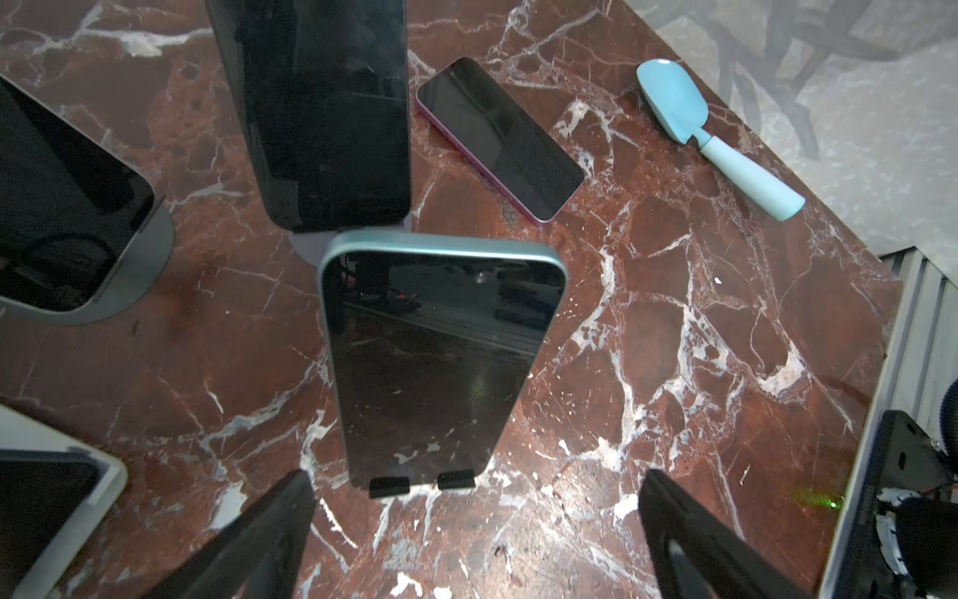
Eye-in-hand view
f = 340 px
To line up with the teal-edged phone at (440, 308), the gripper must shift left.
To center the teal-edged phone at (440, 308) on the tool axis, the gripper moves 11 mm to the left and 40 mm up.
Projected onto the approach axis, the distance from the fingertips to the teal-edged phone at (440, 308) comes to 25 mm.
